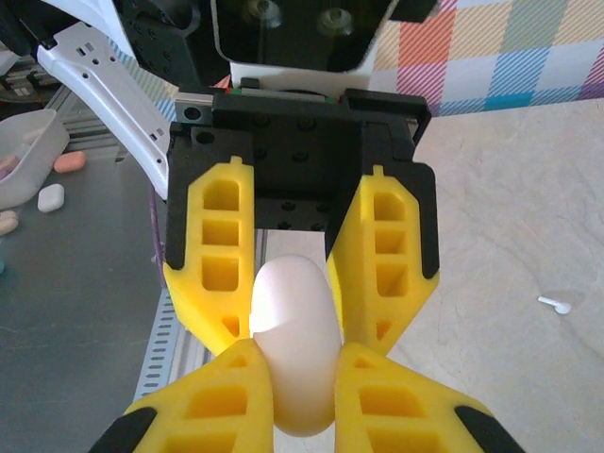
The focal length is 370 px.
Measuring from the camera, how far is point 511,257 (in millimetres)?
485

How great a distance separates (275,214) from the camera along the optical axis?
0.524 feet

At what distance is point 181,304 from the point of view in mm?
106

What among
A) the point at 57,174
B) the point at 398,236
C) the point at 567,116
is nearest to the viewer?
the point at 398,236

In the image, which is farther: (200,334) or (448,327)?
(448,327)

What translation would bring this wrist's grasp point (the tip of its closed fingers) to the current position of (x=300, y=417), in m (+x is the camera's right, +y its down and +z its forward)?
(-0.001, 0.006, -0.013)

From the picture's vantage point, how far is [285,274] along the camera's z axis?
9.2cm

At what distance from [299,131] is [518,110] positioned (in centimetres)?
68.1

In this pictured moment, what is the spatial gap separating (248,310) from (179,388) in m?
0.037

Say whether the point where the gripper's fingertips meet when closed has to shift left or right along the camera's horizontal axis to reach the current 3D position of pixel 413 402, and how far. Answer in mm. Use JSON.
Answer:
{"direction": "right", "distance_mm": 19}

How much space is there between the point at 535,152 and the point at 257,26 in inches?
25.21

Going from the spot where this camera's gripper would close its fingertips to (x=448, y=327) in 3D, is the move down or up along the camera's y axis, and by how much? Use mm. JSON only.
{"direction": "down", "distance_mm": 83}

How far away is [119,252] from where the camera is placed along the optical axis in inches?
23.43

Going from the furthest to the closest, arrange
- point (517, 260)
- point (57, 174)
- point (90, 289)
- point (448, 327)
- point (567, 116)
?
1. point (57, 174)
2. point (567, 116)
3. point (90, 289)
4. point (517, 260)
5. point (448, 327)

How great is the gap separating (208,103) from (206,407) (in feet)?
0.319

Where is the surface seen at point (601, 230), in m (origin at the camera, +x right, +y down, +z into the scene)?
(0.404, 0.004, 0.487)

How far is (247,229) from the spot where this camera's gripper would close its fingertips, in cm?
4.2

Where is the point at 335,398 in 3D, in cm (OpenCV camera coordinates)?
(0.7, 3.0, 6.5)

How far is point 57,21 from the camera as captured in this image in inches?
13.43

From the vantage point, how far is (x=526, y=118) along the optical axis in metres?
0.644

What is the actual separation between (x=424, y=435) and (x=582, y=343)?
468 millimetres

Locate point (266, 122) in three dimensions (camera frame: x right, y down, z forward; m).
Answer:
(-0.011, -0.036, 0.127)

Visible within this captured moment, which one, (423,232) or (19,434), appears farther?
(19,434)

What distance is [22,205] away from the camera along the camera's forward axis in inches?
27.87

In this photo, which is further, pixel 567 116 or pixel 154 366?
pixel 567 116

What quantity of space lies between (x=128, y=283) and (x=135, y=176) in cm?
24.3

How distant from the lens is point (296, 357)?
0.081 metres
